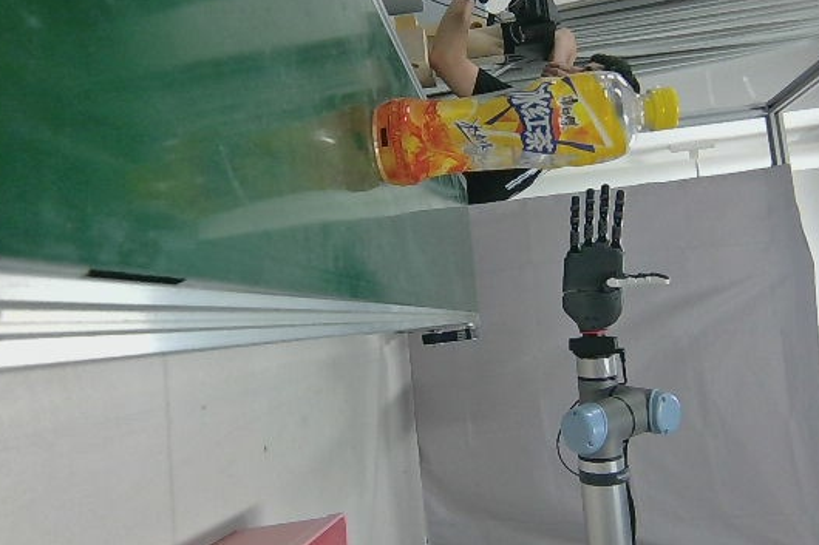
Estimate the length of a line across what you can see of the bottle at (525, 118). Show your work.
True span ≈ 5.7 cm
Opposite edges: (521, 90), (532, 167)
Apparent span = √((532 - 521)² + (167 - 90)²) = 78 px
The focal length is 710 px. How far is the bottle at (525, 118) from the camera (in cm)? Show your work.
Depth = focal length · true span / apparent span = 710 · 5.7 / 78 = 51.9 cm
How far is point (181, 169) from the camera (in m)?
0.217
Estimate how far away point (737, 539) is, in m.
1.572
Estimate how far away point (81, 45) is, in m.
0.172
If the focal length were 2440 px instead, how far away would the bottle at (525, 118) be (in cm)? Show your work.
Depth = focal length · true span / apparent span = 2440 · 5.7 / 78 = 178.3 cm
